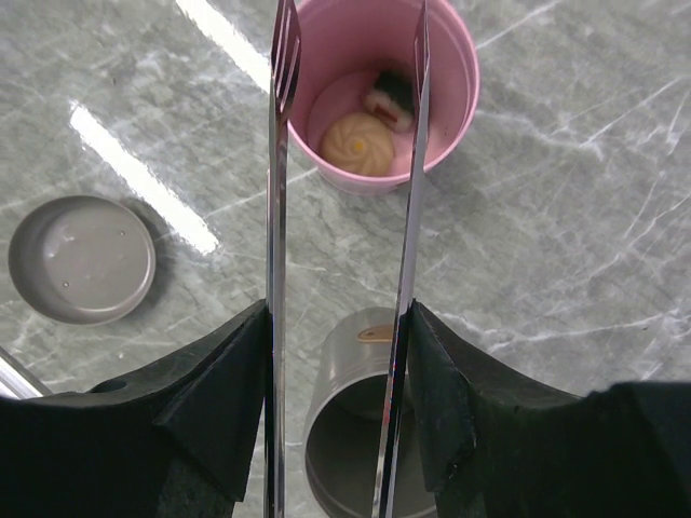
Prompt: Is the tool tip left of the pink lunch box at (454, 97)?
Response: yep

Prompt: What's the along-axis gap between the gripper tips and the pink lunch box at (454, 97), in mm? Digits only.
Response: 151

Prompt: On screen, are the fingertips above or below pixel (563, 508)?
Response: above

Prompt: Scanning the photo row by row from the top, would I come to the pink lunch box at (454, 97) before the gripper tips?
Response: yep

